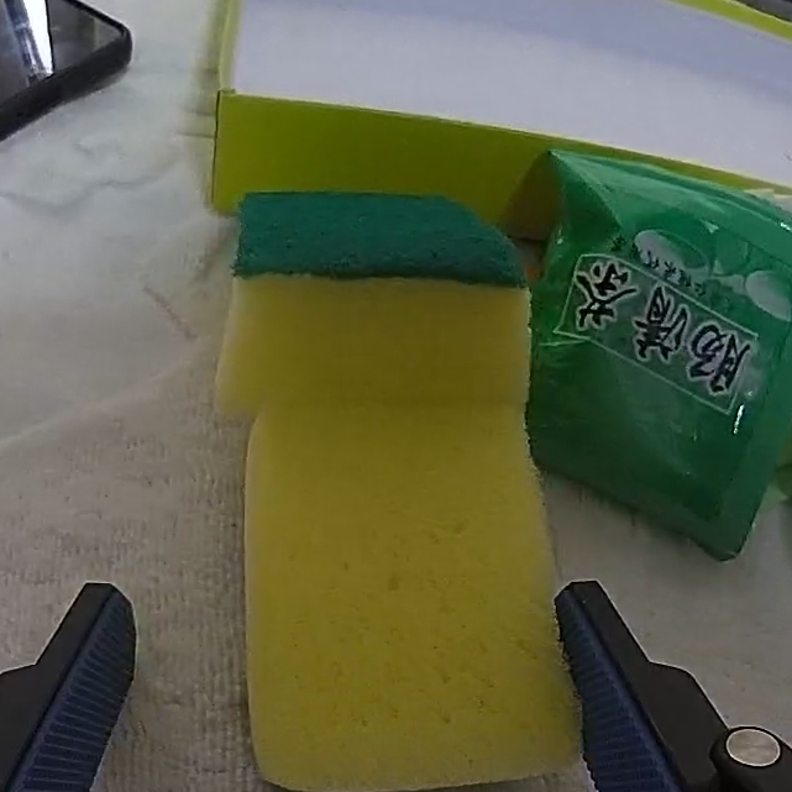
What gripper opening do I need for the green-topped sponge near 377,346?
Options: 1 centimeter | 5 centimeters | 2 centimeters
5 centimeters
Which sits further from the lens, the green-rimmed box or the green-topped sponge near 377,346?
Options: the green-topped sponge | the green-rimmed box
the green-rimmed box
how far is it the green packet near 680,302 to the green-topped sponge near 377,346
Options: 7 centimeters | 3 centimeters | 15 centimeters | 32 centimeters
7 centimeters
